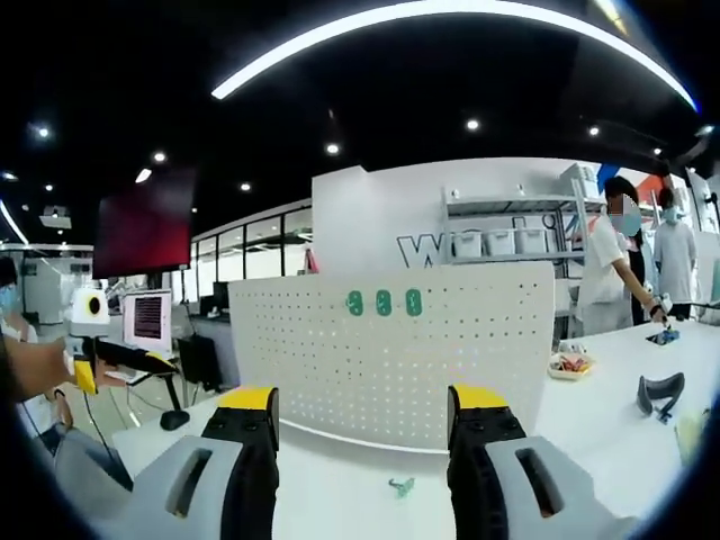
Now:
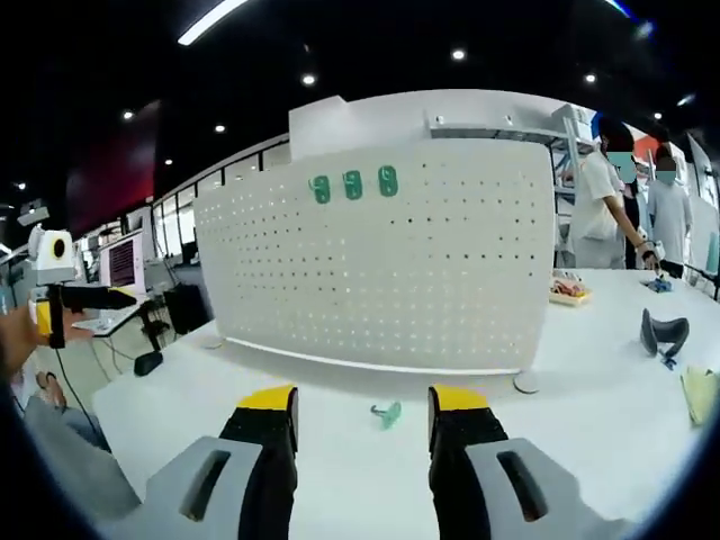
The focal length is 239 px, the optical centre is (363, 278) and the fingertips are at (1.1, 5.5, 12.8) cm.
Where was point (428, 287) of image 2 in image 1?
[443, 375]
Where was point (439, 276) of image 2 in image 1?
[453, 368]
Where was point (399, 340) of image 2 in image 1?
[416, 418]
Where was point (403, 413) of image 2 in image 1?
[416, 485]
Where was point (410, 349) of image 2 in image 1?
[424, 426]
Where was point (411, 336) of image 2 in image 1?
[426, 415]
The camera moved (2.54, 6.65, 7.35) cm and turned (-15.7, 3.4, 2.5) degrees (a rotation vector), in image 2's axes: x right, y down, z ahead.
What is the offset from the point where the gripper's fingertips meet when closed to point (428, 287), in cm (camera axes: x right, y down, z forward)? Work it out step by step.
Same point in image 1: (443, 375)
Lens distortion: too large to triangulate
Depth by eye ~ 34.1 cm
Right of the camera = (x - centre x) * depth / focal length = (428 - 363) * 34.1 / 239 = 9.3 cm
Down from the camera = (y - centre y) * depth / focal length = (287 - 278) * 34.1 / 239 = 1.3 cm
From the fingertips = (right, down, depth) - fingertips = (9.3, 1.3, 34.1) - (1.1, 5.5, 12.8) = (8.2, -4.2, 21.3) cm
Between the fingers? no
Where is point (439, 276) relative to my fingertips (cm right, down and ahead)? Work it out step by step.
Same point in image 1: (453, 368)
Lens distortion: too large to triangulate
Depth by eye ~ 33.1 cm
Right of the camera ~ 10.9 cm
Down from the camera ~ -0.3 cm
From the fingertips = (right, down, depth) - fingertips = (10.9, -0.3, 33.1) - (1.1, 5.5, 12.8) = (9.8, -5.8, 20.3) cm
Between the fingers? no
